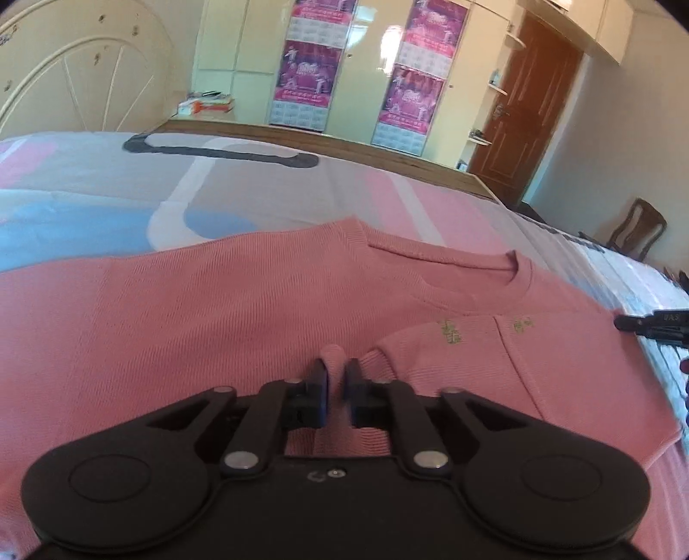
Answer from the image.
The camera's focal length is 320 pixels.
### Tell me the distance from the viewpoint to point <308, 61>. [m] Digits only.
1.70

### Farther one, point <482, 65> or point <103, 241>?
point <482, 65>

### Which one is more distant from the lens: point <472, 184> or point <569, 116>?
point <569, 116>

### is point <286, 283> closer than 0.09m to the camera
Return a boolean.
False

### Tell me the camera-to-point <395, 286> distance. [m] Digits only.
0.21

